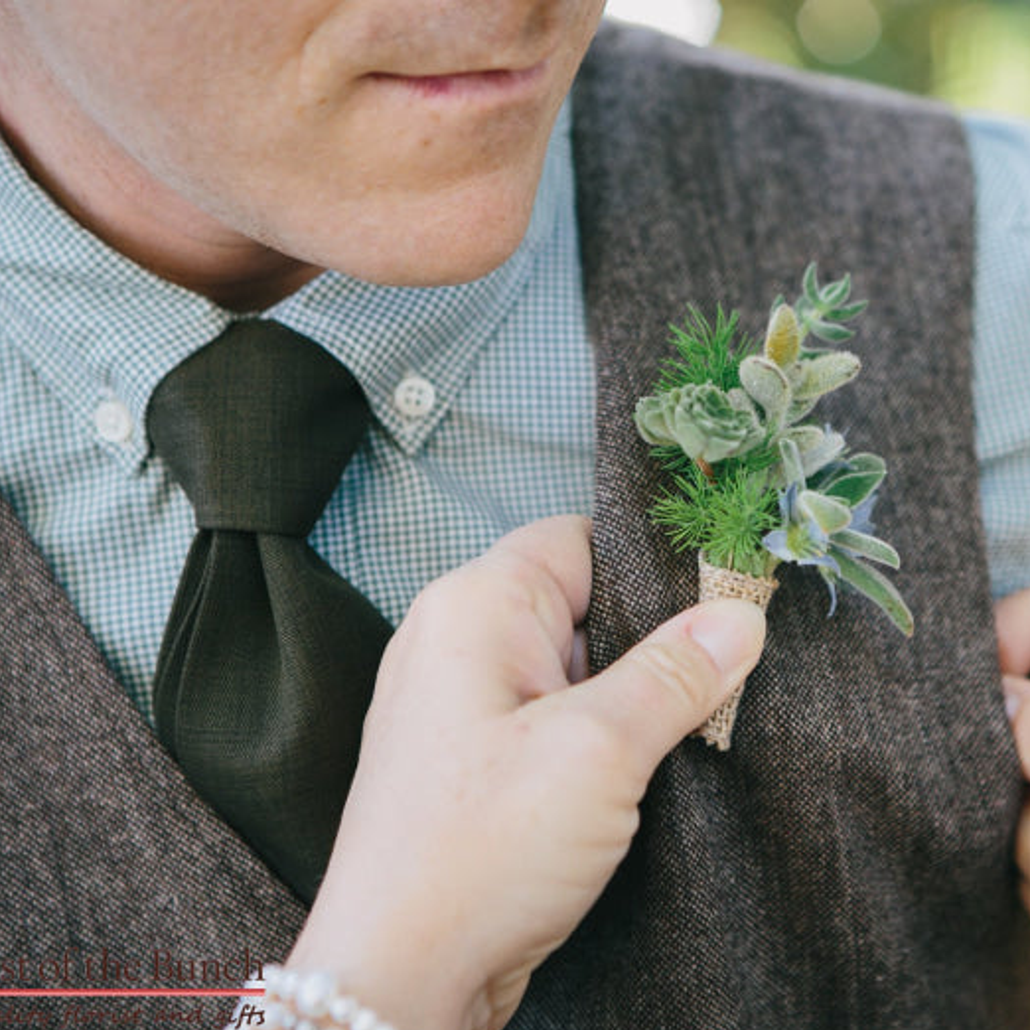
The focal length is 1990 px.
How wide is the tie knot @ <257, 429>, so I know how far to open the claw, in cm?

5.8 cm.

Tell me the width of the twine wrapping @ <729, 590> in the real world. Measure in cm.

1.8 cm.

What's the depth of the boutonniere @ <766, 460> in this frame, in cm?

50.5 cm.

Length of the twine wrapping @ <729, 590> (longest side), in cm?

4.8 cm.

